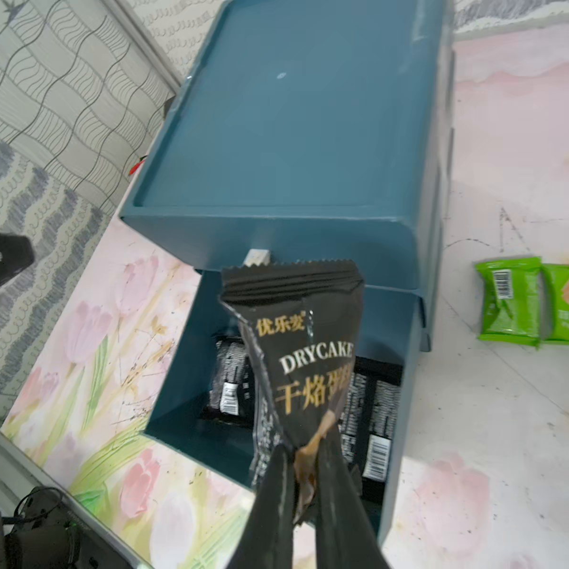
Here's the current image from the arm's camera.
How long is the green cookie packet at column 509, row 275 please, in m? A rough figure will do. 0.08 m
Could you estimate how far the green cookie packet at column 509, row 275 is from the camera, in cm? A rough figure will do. 30 cm
